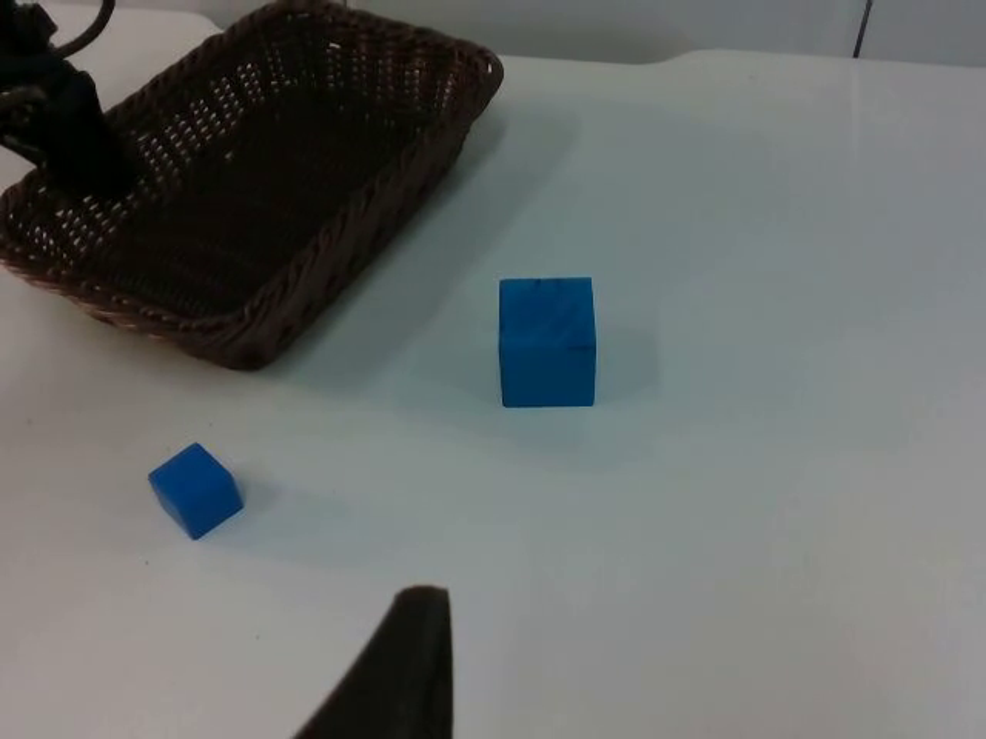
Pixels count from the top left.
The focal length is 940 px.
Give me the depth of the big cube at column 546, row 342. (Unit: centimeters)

47

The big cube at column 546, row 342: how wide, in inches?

2

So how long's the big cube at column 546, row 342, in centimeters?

7

